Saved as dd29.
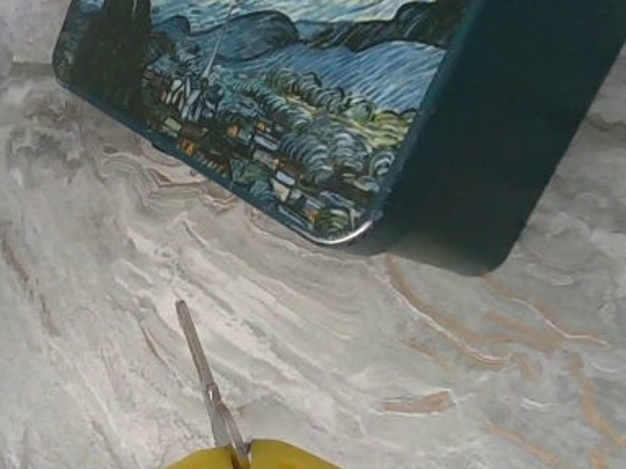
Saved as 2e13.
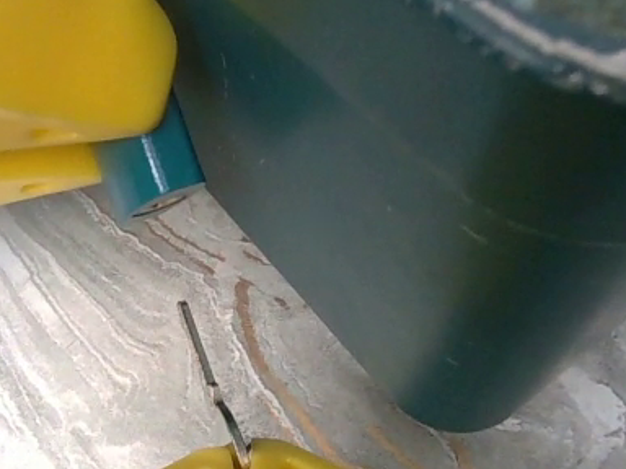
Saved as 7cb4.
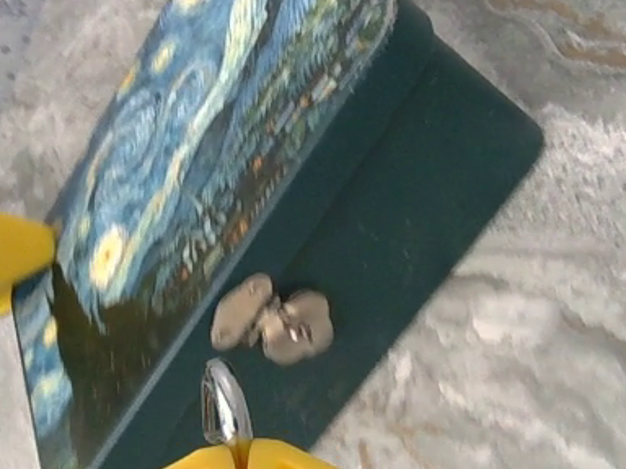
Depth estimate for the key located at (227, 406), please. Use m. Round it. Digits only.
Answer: 0.10
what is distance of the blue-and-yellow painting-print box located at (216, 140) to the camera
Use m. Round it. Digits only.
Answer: 0.18
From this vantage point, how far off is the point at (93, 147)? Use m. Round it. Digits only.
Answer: 0.25
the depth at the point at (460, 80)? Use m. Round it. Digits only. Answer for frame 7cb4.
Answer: 0.17
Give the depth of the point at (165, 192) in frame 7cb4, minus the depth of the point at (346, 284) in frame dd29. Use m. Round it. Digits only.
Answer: -0.04
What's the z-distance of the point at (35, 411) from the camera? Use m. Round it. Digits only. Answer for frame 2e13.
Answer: 0.13
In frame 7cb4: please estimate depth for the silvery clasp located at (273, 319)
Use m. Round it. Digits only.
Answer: 0.17
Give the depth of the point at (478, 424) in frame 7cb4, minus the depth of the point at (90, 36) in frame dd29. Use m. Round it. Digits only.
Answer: -0.05
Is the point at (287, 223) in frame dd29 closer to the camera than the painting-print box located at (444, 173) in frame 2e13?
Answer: no
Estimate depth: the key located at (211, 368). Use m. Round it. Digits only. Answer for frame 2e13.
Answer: 0.13
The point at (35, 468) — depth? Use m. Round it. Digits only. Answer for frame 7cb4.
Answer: 0.35
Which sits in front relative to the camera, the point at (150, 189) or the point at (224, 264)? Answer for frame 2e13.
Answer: point at (150, 189)
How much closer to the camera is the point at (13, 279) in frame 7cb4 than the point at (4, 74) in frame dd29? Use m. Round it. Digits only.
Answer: 0.22
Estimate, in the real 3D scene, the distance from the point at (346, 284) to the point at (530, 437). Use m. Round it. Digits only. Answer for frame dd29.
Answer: 0.08
